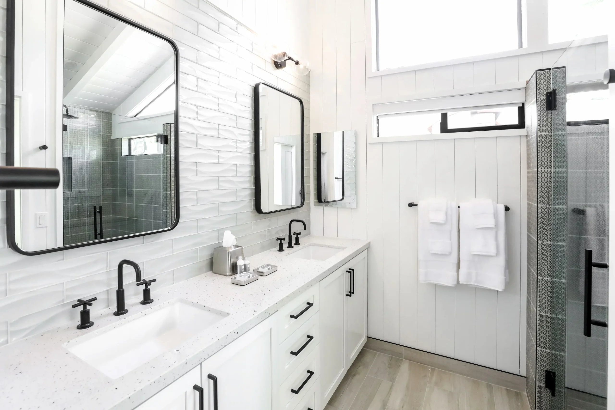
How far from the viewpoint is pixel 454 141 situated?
84.6 inches

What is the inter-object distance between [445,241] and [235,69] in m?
1.76

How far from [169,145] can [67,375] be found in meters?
0.97

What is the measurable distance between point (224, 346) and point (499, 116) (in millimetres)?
2187

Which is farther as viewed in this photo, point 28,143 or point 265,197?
point 265,197

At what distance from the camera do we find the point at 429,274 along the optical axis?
2141 mm

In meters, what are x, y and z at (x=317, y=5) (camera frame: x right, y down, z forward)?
(0.09, -1.72, 2.63)

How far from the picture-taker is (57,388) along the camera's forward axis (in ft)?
2.49

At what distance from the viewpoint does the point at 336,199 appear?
2576mm

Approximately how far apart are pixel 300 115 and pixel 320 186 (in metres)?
0.61

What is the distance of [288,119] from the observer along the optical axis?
2332 mm

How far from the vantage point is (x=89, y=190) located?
1158 mm

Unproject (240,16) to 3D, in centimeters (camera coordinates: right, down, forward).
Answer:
(-41, -115, 187)

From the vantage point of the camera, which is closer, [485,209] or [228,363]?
[228,363]

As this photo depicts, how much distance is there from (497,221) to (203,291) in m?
1.82

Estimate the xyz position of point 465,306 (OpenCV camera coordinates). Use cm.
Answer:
(113, 73, 218)

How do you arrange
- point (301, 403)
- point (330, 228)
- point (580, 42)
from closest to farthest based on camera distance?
point (580, 42)
point (301, 403)
point (330, 228)

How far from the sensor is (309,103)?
2668 millimetres

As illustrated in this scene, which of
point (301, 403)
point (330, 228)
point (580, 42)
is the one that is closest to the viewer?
point (580, 42)

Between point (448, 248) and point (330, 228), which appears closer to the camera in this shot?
point (448, 248)

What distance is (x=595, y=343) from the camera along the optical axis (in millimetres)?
1025

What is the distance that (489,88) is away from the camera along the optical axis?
2.04 m

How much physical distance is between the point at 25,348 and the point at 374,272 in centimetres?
209
